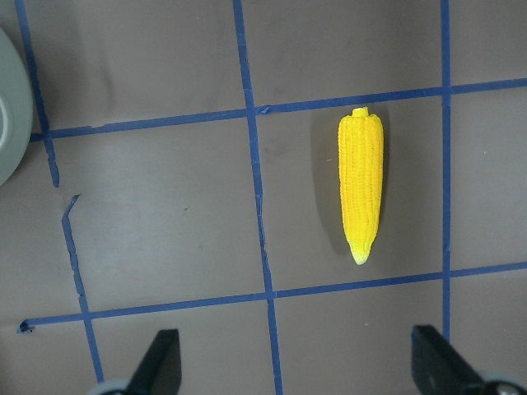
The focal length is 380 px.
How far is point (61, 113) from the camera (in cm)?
44.8
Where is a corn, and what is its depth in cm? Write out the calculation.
Pixel: (359, 127)
Endpoints: (360, 108), (360, 263)
Span in the image = 263 - 108 = 155 px
True span ≈ 18.8 cm
Depth = focal length × true span / span in the image = 380 × 18.8 / 155 = 46.1 cm
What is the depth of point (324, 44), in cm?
44.1
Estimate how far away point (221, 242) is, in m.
0.489
